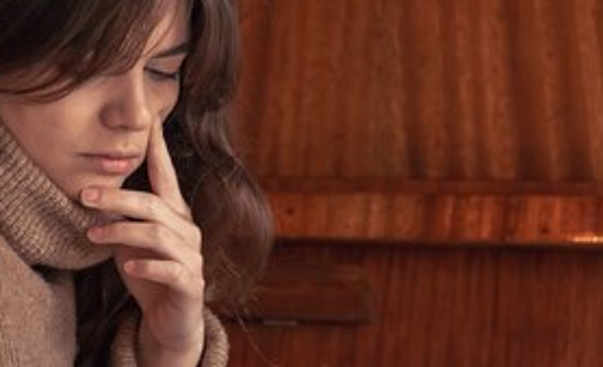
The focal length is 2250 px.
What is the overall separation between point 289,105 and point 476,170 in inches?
9.5

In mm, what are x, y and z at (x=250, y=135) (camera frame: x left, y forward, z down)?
(62, 2750, -58)

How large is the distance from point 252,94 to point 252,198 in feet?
1.81

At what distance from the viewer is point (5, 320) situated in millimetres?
1831

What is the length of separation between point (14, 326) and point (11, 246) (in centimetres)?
9

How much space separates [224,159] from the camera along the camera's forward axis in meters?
2.17

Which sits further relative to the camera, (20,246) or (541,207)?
(541,207)

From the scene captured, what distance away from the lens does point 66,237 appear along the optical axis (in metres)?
1.94

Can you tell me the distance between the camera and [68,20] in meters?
1.83

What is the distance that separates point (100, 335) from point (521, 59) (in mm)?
736

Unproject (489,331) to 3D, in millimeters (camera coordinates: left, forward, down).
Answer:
(-220, 2649, 173)

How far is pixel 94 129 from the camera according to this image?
6.22 feet

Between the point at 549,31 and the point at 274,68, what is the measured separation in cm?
34

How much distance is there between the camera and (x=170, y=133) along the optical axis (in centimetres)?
216

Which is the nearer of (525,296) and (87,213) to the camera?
(87,213)

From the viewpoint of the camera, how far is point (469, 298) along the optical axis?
266cm

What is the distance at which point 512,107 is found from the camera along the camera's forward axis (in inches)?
106

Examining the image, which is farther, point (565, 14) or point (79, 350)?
point (565, 14)

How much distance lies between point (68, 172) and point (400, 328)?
845 mm

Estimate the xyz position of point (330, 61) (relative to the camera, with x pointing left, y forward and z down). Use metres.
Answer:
(-0.04, 2.73, -0.15)

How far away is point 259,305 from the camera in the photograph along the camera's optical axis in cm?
269
